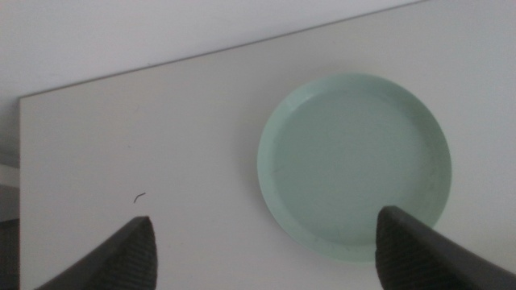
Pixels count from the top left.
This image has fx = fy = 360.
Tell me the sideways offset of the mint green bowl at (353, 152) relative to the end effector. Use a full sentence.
To line the gripper up with the mint green bowl at (353, 152), it needs to move 9.9 centimetres right.
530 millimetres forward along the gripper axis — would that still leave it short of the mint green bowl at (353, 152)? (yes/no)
No
